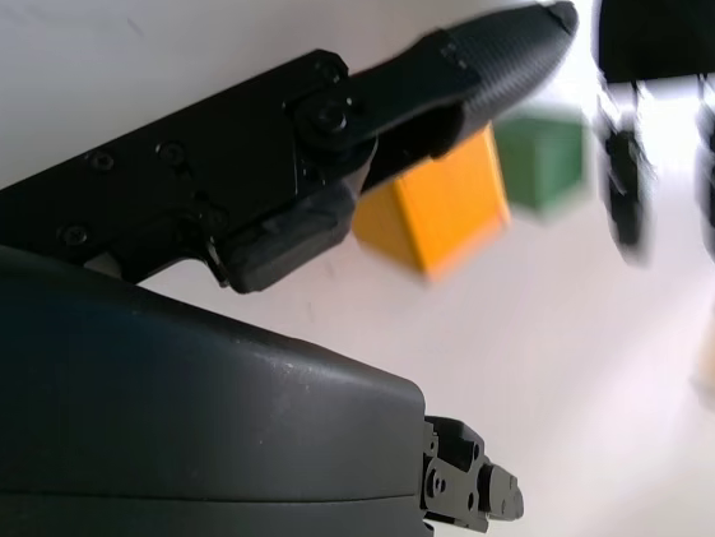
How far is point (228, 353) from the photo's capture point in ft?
0.21

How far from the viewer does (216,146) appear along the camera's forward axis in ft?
0.27

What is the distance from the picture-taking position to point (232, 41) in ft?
0.68

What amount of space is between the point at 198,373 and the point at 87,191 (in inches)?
1.33

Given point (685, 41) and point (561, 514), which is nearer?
point (685, 41)

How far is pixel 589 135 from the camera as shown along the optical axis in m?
0.28

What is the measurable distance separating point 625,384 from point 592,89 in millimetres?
310

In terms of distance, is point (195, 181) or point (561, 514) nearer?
point (195, 181)

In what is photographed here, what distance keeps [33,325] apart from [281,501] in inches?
1.53

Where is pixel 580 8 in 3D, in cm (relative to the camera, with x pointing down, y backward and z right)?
(-16.5, -30.6, 14.1)

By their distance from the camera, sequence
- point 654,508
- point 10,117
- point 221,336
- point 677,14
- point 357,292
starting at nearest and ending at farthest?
point 221,336, point 10,117, point 677,14, point 357,292, point 654,508

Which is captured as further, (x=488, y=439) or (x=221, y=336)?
(x=488, y=439)

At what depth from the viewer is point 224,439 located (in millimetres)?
63

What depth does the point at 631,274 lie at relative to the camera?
437 mm

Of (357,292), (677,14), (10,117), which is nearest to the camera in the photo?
(10,117)

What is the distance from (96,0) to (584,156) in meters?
0.24

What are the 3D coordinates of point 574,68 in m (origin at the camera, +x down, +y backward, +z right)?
(-0.132, -0.321, 0.143)

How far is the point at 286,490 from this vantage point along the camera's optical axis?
70mm

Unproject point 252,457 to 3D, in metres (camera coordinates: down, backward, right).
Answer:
(0.025, -0.066, -0.014)

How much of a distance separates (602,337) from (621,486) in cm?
24.6

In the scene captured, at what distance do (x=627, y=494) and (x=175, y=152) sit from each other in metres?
0.68

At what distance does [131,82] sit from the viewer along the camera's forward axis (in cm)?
19.4

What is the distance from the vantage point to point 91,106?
19.0 cm
